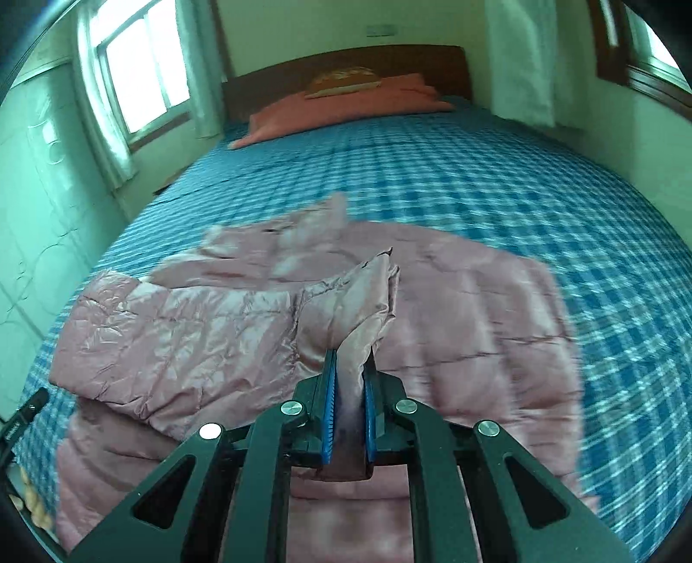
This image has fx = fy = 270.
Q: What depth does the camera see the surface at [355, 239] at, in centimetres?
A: About 26.3 cm from the camera.
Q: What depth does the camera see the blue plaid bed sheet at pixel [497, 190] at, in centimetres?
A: About 33.5 cm from the camera.
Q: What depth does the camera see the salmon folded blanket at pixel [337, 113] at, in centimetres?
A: About 90.2 cm from the camera.
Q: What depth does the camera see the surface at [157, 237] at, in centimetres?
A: About 44.9 cm from the camera.
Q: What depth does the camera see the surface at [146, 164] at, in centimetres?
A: About 138.5 cm from the camera.
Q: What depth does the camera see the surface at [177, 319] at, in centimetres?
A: About 17.9 cm from the camera.
